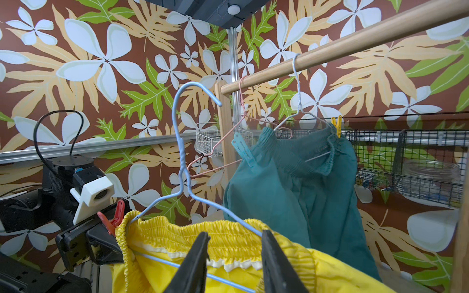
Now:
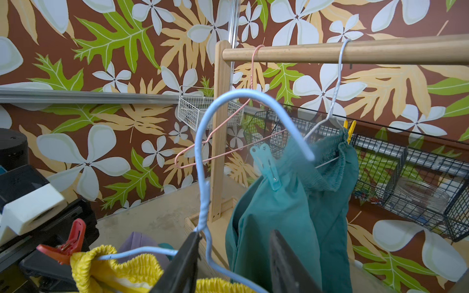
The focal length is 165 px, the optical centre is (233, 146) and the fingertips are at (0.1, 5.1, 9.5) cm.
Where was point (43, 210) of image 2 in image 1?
[102, 189]
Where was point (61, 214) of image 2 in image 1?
[112, 207]
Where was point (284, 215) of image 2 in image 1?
[258, 183]
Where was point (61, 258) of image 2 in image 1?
[110, 227]
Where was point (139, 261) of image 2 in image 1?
[156, 220]
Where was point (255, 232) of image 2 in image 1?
[239, 198]
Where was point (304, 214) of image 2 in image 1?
[276, 182]
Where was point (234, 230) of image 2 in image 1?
[225, 203]
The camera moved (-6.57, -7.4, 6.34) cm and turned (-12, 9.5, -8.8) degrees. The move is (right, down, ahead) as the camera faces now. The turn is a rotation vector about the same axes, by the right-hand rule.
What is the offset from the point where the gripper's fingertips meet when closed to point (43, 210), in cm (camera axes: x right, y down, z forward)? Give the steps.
Match in image 1: (102, 189)
Lens distortion: small
Corrected for the turn = (102, 189) rotated by (12, -9.5, 8.8) degrees = (51, 132)
Parallax in y = 132 - 210 = -78 px
Pixels from centre = 132 - 146 = -14 px
Depth = (focal length * move down - pixels from centre * move ahead) / parallax = (165 * (-7.4) - (-14) * 6.34) / (-78) = (-1221 - (-88.76)) / (-78) = -1132.24 / (-78) = 14.5 cm
Right of the camera ≈ -16.8 cm
Down from the camera ≈ 5.3 cm
From the fingertips = (right, down, depth) - fingertips = (-16.8, 5.3, 14.5) - (0.1, 5.1, 9.5) = (-16.9, 0.2, 5.0) cm
If I closed now, would that point be between the fingertips? no
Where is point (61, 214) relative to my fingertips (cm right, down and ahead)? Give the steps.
Match in image 1: (112, 207)
Lens distortion: small
Corrected for the turn = (112, 207) rotated by (12, -9.5, 8.8) degrees = (64, 153)
Parallax in y = 153 - 214 = -61 px
Pixels from centre = 153 - 146 = 7 px
Depth = (focal length * move down - pixels from centre * move ahead) / parallax = (165 * (-7.4) - 7 * 6.34) / (-61) = (-1221 - 44.38) / (-61) = -1265.38 / (-61) = 20.7 cm
Right of the camera ≈ -21.7 cm
Down from the camera ≈ 8.0 cm
From the fingertips = (right, down, depth) - fingertips = (-21.7, 8.0, 20.7) - (0.1, 5.1, 9.5) = (-21.8, 2.9, 11.2) cm
If I closed now, would that point be between the fingertips? no
